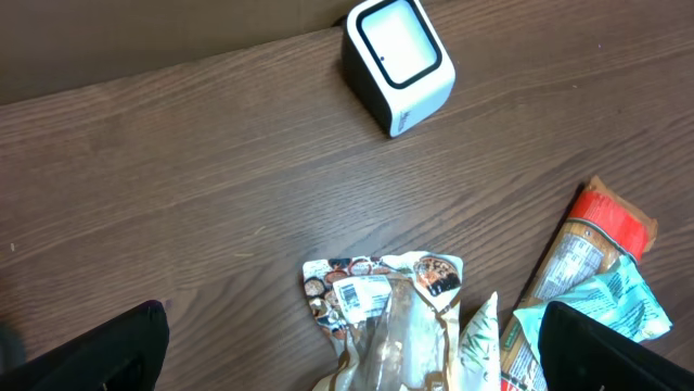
How much more distant than the point at (244,367) is the point at (106,112)?
A: 16.6 cm
B: 9.7 cm
C: 5.7 cm
D: 28.4 cm
C
How much more distant than the point at (306,288) is the point at (454,234)?
A: 6.5 cm
B: 4.0 cm
C: 10.4 cm
A
How far from the camera would you say the point at (304,217) is?
A: 22.8 cm
B: 37.2 cm
C: 60.8 cm
D: 14.0 cm
B
How far away from the viewer does the point at (388,40) sit?
A: 316.8 cm
B: 34.9 cm
C: 72.8 cm
D: 151.9 cm
B
